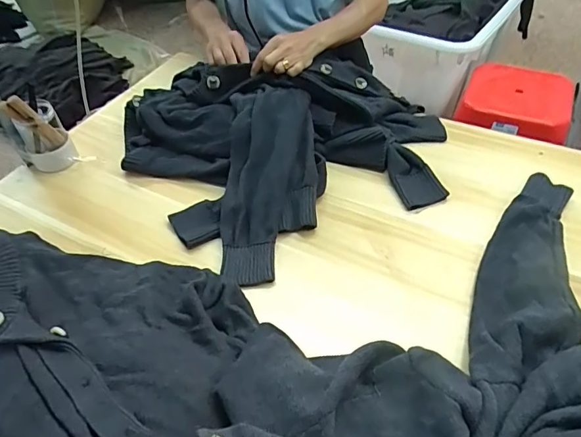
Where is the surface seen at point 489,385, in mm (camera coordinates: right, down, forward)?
(224, 188, 495)

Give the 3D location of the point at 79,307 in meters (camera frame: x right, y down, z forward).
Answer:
(-0.287, 0.120, 0.597)

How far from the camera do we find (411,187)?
2.577ft

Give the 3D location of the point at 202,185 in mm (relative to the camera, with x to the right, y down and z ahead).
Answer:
(-164, -60, 814)

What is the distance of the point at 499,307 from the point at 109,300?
1.772ft

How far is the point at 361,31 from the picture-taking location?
101.5 centimetres

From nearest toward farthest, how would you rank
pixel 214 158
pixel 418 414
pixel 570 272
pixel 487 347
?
1. pixel 418 414
2. pixel 487 347
3. pixel 570 272
4. pixel 214 158

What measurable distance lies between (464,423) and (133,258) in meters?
0.511

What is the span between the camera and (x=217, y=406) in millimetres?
484

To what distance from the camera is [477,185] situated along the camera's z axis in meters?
0.791

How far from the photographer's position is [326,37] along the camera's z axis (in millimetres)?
959

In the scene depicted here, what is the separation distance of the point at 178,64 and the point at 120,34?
1.612m

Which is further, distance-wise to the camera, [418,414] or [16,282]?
[16,282]

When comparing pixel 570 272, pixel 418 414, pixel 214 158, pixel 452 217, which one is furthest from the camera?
pixel 214 158

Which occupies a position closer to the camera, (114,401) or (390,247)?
(114,401)

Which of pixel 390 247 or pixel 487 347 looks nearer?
pixel 487 347

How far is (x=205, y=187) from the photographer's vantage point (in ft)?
2.658

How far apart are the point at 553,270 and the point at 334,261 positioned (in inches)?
12.49

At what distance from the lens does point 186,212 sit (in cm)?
76.1

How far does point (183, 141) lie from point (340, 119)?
12.14 inches

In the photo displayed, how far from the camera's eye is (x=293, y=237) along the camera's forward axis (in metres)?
0.723

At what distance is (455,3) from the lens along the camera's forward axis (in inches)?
76.35

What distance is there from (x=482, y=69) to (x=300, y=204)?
119.9 cm
